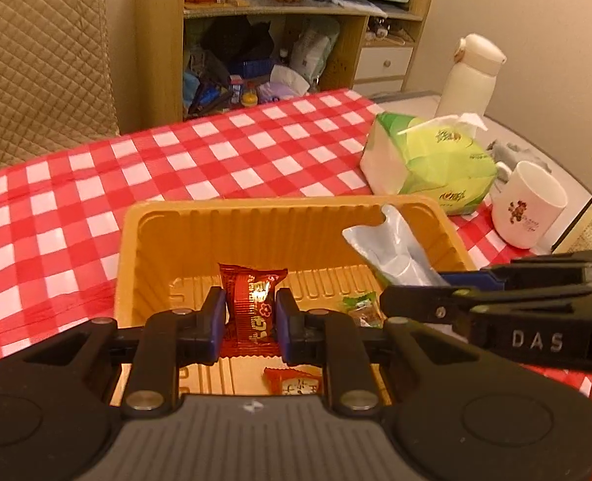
Question: Quick one: depth of the white mug @ 527,205? Report lengths in mm.
Answer: 360

Question: Quick one: depth of the red snack packet @ 255,306? Report lengths in mm.
Answer: 143

Question: Quick one: depth of the white flask @ 471,75? Report lengths in mm.
Answer: 409

Question: Quick one: depth of the quilted chair @ 32,58? Report lengths in mm.
Answer: 642

